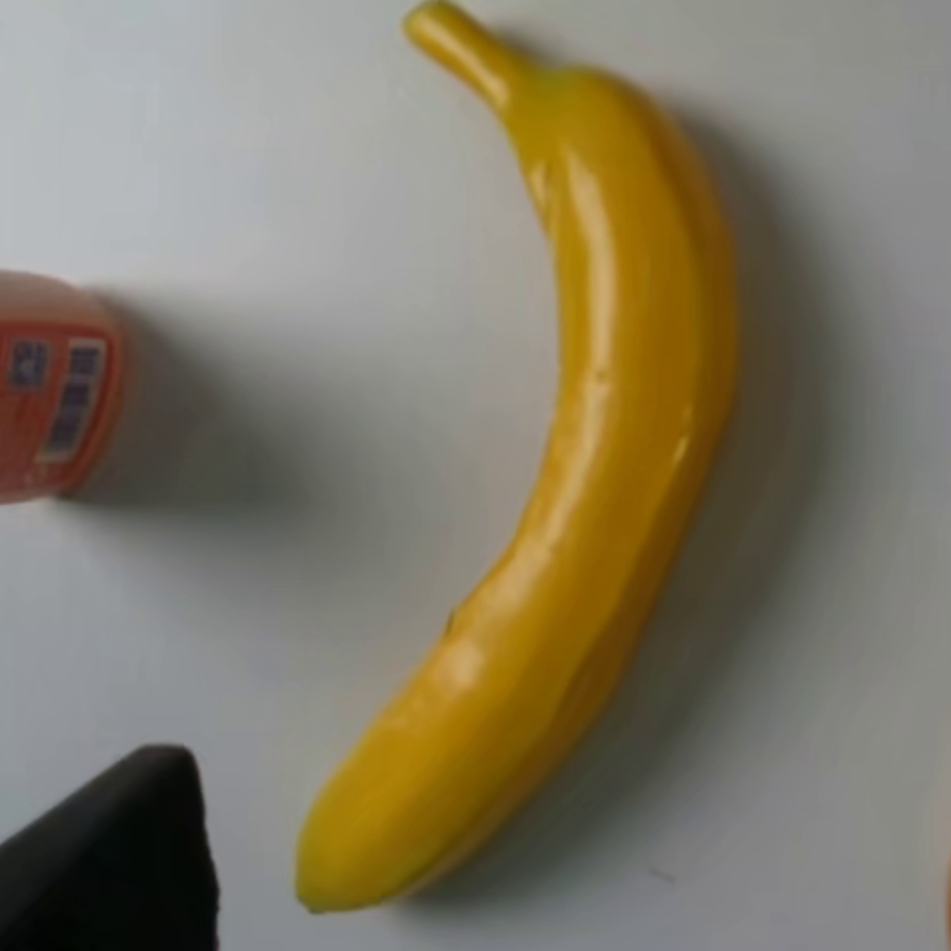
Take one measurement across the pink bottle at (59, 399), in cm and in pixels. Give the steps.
Physical size ≈ 4.8 cm
Edge pixels: (59, 282), (59, 492)
Apparent size = 492 - 282 = 210 px
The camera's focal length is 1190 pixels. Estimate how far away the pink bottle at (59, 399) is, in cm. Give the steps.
Depth = focal length × physical size / apparent size = 1190 × 4.8 / 210 = 27.2 cm
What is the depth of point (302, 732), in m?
0.271
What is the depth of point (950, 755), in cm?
23.2
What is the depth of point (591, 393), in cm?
21.6
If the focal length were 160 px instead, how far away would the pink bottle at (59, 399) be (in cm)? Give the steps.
Depth = focal length × physical size / apparent size = 160 × 4.8 / 210 = 3.7 cm
